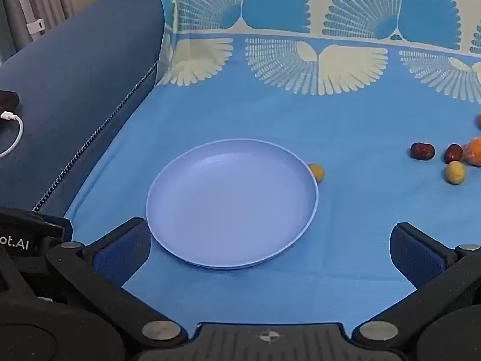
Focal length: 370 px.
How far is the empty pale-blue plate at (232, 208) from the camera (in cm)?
42.8
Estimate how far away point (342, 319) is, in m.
0.308
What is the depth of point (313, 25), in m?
0.692
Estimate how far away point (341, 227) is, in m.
0.396
